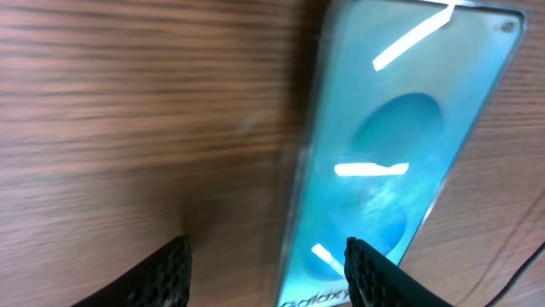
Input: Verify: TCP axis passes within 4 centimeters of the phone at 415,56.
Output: No
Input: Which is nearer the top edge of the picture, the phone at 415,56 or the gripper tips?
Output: The phone at 415,56
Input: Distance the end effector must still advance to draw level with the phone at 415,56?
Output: 0.013 meters
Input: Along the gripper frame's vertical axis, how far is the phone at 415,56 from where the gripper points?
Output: 0.063 meters up
